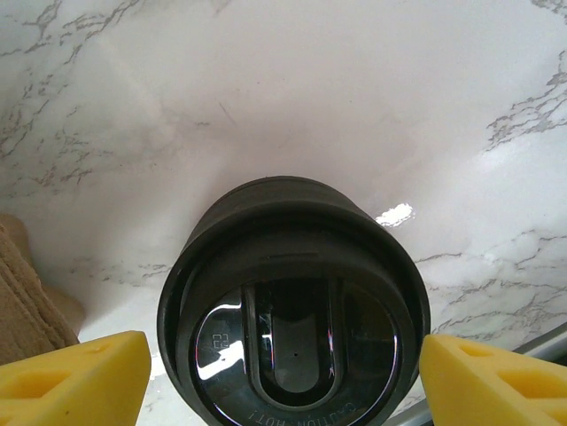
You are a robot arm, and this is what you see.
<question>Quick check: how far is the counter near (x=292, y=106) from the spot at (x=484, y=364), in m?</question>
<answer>0.11</answer>
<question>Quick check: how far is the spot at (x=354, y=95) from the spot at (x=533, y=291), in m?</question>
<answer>0.13</answer>
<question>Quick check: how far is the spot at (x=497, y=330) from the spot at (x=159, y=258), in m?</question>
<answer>0.17</answer>
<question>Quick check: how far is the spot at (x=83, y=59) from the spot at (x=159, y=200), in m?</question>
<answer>0.06</answer>
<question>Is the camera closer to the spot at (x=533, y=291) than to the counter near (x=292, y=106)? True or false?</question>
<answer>false</answer>
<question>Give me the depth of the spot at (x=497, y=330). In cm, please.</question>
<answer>17</answer>
